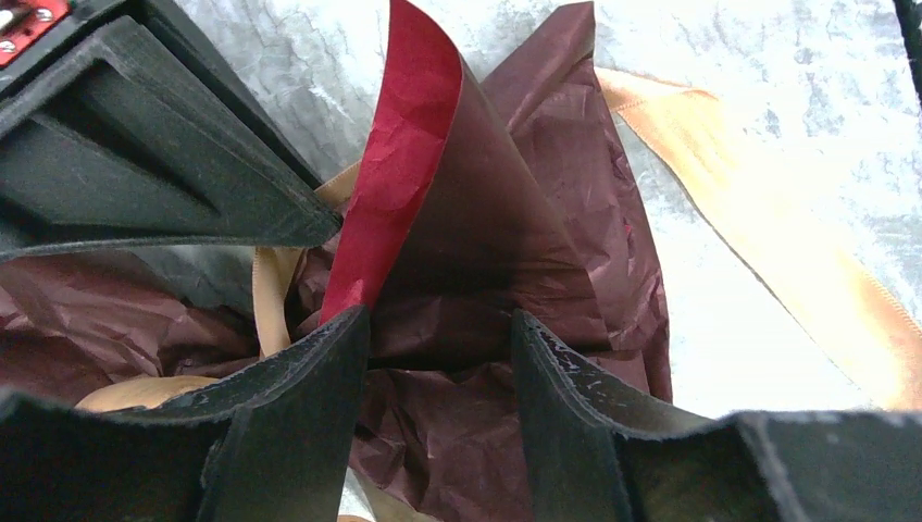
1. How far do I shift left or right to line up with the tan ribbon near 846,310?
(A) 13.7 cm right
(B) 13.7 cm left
(A) 13.7 cm right
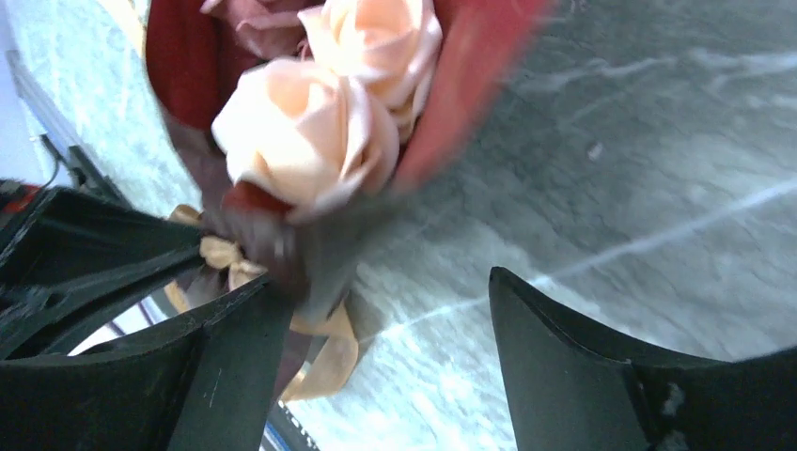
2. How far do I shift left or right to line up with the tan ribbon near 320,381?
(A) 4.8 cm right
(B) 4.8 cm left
(B) 4.8 cm left
